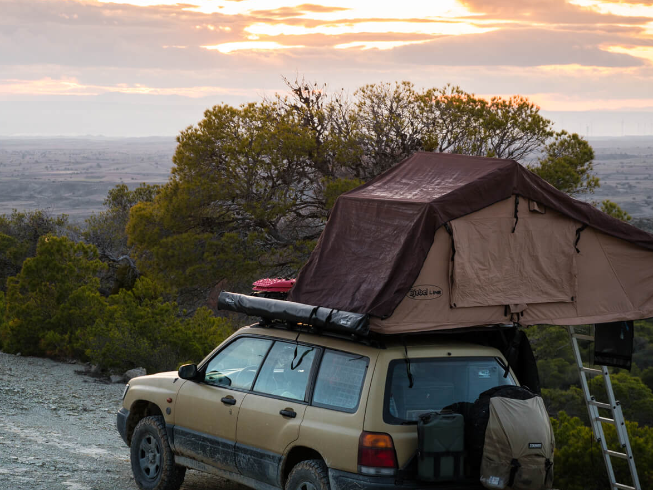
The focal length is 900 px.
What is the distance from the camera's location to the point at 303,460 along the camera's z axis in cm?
680

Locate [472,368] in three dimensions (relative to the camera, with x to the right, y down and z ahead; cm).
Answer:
(108, 92, 677)

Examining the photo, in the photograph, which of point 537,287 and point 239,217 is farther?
point 239,217

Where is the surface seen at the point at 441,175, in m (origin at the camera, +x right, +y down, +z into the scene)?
(0.99, -0.60, 7.87)

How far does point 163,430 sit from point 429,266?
2922 millimetres

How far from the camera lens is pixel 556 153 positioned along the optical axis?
26095 mm

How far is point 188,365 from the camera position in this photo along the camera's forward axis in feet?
25.8

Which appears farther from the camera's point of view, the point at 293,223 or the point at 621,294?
the point at 293,223

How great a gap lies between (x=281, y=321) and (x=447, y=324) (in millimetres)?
1403

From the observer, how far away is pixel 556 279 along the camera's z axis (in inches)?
302

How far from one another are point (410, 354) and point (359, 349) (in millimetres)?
374

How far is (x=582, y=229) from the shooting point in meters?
7.79

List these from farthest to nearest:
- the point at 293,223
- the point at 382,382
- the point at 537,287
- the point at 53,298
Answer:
1. the point at 293,223
2. the point at 53,298
3. the point at 537,287
4. the point at 382,382

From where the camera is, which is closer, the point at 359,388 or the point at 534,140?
the point at 359,388

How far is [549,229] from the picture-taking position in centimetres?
769

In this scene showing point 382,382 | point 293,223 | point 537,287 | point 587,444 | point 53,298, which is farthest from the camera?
point 293,223

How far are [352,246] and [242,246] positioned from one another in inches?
675

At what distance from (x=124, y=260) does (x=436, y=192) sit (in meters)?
24.3

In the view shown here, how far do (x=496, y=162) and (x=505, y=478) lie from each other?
8.69 feet

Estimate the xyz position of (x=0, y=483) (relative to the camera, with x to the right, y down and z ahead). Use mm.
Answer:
(-3145, 2304, 8493)

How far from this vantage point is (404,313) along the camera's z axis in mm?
6756

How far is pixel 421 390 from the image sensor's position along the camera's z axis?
650cm

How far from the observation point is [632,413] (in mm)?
21932
